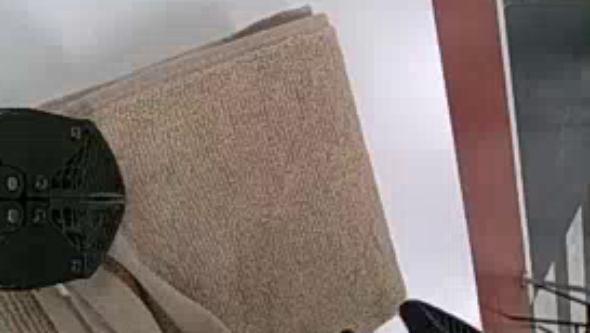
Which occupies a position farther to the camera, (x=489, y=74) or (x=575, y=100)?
(x=575, y=100)

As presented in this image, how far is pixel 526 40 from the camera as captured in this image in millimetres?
3184

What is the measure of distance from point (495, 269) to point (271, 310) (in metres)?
3.02

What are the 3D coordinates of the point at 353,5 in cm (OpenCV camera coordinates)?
(4.2, -11.8, 35.3)

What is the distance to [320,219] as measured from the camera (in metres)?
0.25

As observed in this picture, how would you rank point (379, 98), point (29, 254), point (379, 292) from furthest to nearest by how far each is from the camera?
1. point (379, 98)
2. point (379, 292)
3. point (29, 254)

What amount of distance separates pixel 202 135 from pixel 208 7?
8.4 cm

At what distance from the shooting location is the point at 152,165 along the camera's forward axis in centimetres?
20.2

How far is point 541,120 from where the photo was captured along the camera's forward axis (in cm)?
350.9

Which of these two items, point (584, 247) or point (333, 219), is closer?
point (333, 219)

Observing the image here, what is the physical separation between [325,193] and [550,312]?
14.222ft

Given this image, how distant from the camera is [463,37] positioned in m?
2.44

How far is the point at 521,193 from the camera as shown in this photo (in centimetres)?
324.7

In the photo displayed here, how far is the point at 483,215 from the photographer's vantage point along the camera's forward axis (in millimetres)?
2723

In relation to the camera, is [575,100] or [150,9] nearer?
[150,9]

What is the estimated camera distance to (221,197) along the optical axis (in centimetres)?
22.4

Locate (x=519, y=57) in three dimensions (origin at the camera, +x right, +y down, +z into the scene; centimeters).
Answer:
(144.4, -69.8, 310.5)

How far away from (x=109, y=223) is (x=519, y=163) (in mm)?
3380

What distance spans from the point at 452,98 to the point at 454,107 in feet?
0.18

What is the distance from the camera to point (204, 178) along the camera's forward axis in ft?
0.71

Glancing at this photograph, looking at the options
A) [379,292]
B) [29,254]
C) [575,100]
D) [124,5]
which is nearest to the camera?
[29,254]

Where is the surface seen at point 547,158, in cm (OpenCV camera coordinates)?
(195.2, -5.3, 368.0)

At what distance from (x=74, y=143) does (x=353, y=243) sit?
0.15 m
